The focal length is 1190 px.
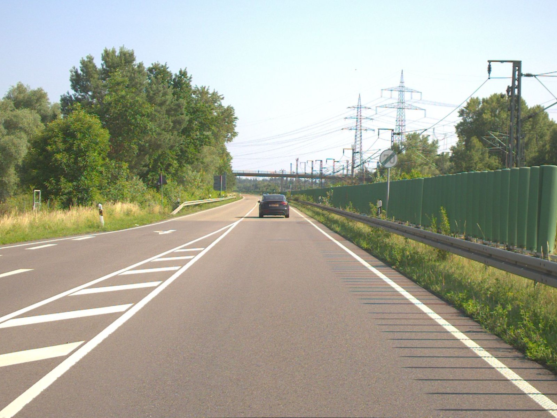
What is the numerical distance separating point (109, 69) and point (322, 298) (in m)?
62.5

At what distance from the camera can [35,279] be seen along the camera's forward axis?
66.1ft

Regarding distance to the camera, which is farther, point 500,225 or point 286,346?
point 500,225

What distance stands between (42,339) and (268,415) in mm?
4708

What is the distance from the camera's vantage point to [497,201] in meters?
20.4

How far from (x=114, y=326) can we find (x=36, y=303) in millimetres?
2907

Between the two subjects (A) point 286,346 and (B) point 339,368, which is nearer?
(B) point 339,368

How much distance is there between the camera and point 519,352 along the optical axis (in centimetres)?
1133

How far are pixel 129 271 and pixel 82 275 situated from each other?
1.51m

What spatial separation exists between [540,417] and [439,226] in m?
19.8

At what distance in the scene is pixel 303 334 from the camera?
12.5 metres

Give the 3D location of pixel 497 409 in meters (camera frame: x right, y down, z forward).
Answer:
(1.53, 1.39, 8.30)

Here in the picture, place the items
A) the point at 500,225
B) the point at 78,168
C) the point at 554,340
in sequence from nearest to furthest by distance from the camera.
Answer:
the point at 554,340, the point at 500,225, the point at 78,168

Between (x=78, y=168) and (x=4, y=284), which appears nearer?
(x=4, y=284)

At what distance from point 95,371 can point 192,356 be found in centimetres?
118

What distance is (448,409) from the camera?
27.3ft

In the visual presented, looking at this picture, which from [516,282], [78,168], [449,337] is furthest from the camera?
[78,168]

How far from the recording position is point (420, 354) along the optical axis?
11191 millimetres

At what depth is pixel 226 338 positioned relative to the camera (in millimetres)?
12379

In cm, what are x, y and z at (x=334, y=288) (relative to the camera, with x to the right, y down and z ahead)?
(88, 124, 1871)

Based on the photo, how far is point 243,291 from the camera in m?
17.9

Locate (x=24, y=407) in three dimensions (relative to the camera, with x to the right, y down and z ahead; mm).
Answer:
(-1778, 1379, 8362)

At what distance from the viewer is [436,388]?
9.33m
